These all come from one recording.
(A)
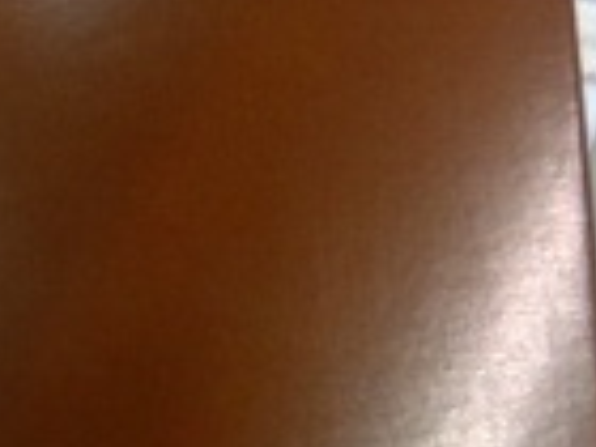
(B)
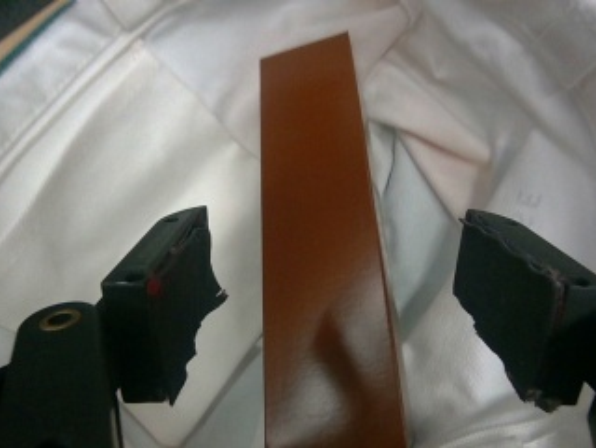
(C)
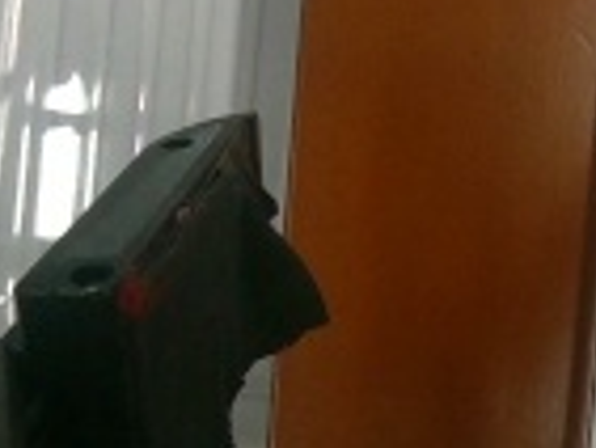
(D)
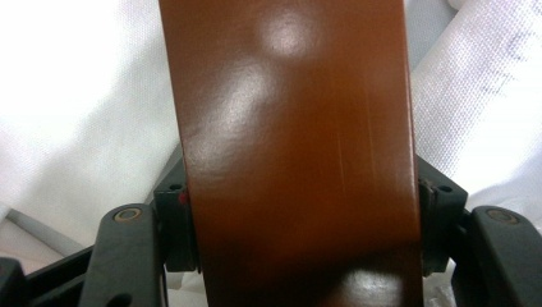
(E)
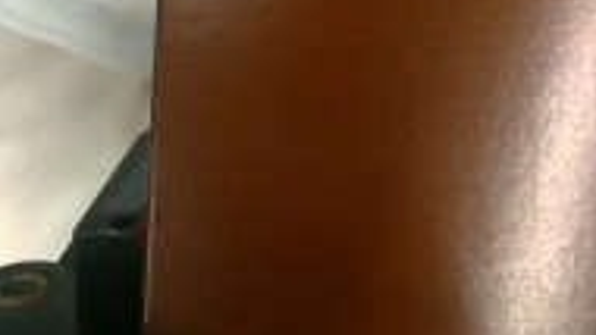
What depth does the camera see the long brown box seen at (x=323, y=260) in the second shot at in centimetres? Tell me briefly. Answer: Roughly 15.8 cm from the viewpoint.
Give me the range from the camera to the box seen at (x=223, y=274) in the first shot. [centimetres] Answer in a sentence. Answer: I'd estimate 7.4 cm.
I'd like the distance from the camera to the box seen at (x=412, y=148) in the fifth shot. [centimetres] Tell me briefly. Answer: Depth: 7.3 cm.
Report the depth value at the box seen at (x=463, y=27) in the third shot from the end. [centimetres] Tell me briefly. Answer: Roughly 13.1 cm from the viewpoint.
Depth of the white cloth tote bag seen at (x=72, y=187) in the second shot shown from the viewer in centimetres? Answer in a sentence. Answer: The depth is 19.7 cm.
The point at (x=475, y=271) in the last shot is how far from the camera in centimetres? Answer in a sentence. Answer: It's about 7.1 cm away.
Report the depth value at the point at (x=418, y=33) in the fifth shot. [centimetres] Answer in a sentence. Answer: The depth is 7.5 cm.
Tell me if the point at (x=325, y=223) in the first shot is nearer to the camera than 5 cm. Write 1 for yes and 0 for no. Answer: 0
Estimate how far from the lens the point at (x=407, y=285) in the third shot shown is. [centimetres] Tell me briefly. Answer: Roughly 13.9 cm.
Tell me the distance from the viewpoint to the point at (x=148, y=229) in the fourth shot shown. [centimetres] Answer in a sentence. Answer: I'd say 6.6 cm.
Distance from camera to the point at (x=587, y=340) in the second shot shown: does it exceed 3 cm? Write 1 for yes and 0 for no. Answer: 1
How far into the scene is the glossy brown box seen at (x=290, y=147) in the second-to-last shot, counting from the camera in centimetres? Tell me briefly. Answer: Roughly 6.7 cm from the viewpoint.
